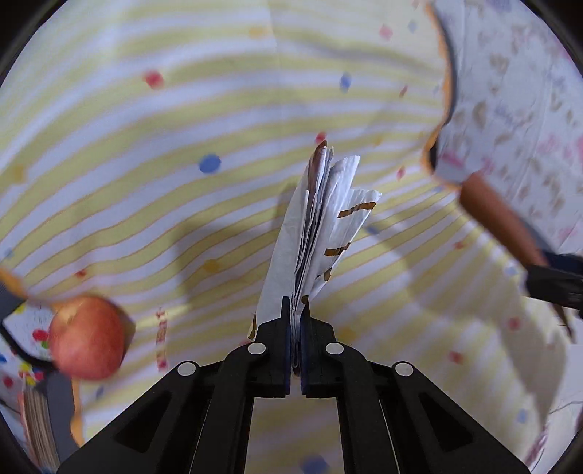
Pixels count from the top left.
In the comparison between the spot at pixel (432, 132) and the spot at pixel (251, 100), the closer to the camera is the spot at pixel (251, 100).
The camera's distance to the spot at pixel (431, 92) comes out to 8 inches.
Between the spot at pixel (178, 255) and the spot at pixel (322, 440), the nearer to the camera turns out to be the spot at pixel (322, 440).
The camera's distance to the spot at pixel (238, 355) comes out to 3 inches.
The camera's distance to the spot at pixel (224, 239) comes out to 7 inches.
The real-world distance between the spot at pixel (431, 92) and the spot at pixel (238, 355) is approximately 14 inches.
